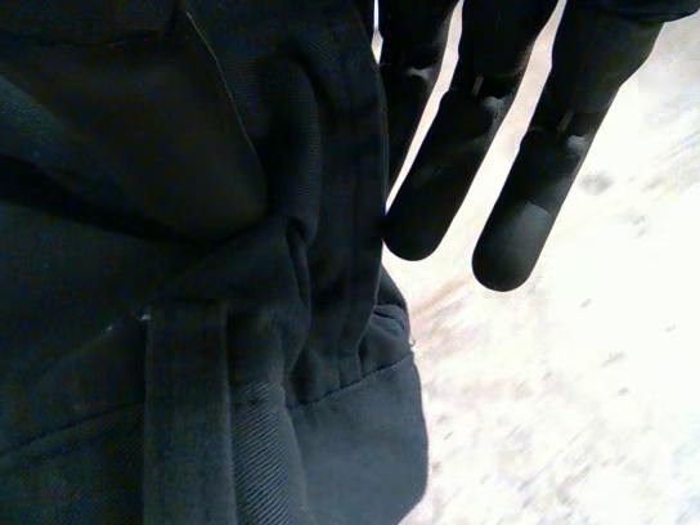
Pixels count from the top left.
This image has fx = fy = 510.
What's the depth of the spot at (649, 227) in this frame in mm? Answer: 826 mm
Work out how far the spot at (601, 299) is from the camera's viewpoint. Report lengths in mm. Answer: 769 mm
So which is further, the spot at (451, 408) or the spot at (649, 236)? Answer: the spot at (649, 236)
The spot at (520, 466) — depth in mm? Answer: 659 mm
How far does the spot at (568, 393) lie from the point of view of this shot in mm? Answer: 701 mm
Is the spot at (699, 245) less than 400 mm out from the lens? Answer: no
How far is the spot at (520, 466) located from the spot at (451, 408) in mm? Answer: 114 mm
